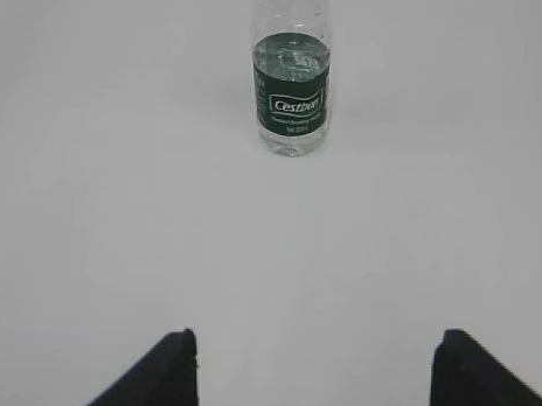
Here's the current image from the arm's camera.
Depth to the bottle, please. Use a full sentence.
From the lens, the bottle is about 0.399 m away.

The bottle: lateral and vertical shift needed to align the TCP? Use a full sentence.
The alignment correction needed for the bottle in the gripper frame is 0.007 m to the left and 0.032 m up.

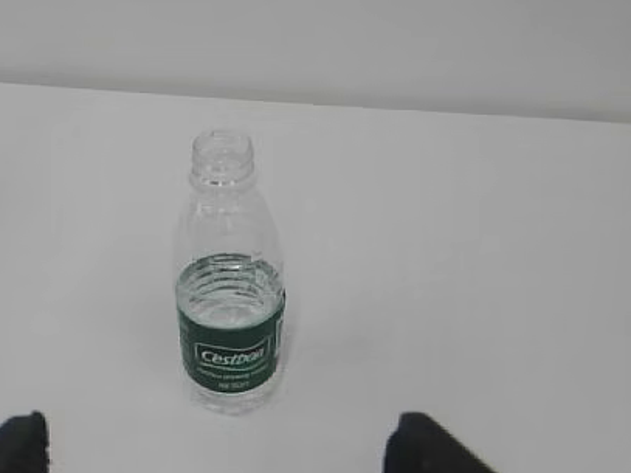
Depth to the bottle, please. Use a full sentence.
From the lens, the bottle is about 0.381 m away.

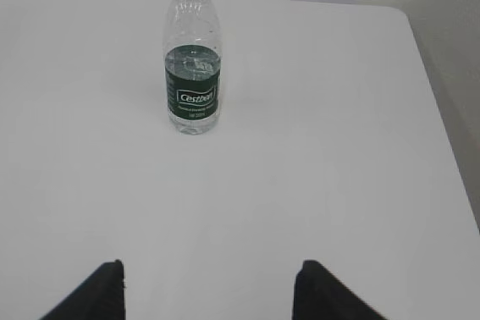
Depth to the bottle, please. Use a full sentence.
From the lens, the bottle is about 0.398 m away.

